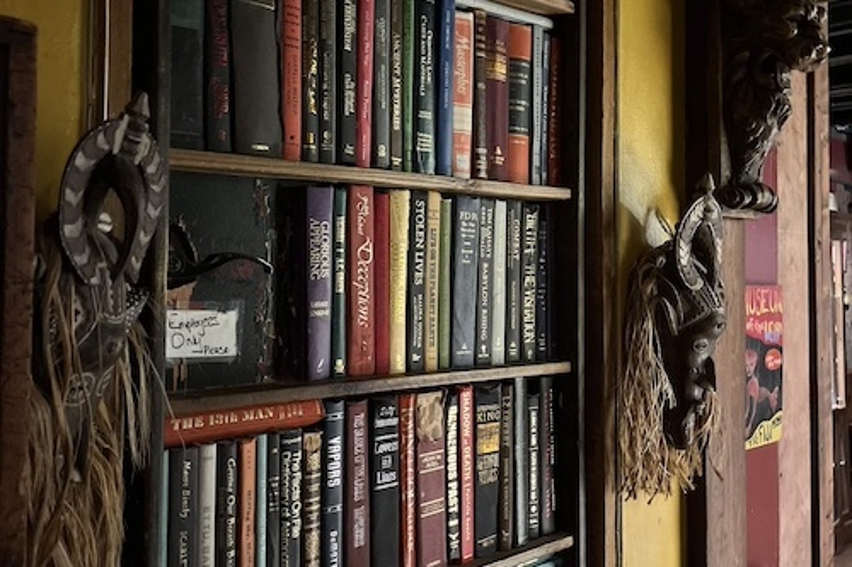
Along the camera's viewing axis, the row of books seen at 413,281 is 1758 millimeters out.
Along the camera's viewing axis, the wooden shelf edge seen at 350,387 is 1654 millimeters out.
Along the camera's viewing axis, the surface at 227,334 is 1623 millimeters out.
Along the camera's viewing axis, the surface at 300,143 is 1636 millimeters out.
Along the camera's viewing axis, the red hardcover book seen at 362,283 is 1693 millimeters out.
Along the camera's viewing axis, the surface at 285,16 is 1620 millimeters out.
